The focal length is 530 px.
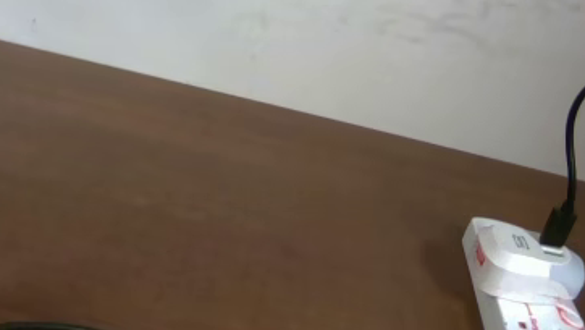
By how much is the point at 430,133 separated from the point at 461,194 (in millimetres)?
114

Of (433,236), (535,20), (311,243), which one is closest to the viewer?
(311,243)

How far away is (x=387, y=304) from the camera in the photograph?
1.215 feet

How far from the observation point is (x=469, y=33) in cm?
57.1

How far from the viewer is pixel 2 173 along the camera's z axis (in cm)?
39.6

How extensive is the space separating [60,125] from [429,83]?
39.4cm

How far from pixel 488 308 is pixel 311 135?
0.914ft

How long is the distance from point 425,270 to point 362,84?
26.3cm

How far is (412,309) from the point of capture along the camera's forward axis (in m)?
0.37

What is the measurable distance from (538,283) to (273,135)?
0.29 m

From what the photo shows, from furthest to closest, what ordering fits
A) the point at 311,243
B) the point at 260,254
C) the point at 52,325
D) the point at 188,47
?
the point at 188,47, the point at 311,243, the point at 260,254, the point at 52,325

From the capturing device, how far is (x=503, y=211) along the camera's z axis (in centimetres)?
53.1

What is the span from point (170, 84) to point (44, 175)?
23.8 centimetres

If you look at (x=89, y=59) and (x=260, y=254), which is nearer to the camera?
(x=260, y=254)

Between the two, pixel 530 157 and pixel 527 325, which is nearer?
pixel 527 325

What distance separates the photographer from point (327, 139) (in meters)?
0.58

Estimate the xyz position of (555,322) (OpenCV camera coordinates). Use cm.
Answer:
(17.2, 10.3, 35.1)

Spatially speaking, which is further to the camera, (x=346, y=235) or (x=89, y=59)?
(x=89, y=59)

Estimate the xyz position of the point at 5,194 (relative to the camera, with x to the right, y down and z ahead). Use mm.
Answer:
(-212, 22, 376)

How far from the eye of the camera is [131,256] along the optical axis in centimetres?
35.1

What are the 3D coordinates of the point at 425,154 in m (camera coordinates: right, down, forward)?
(0.151, -0.012, 0.606)

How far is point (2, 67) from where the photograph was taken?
22.07 inches

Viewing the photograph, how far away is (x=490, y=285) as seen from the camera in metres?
0.36
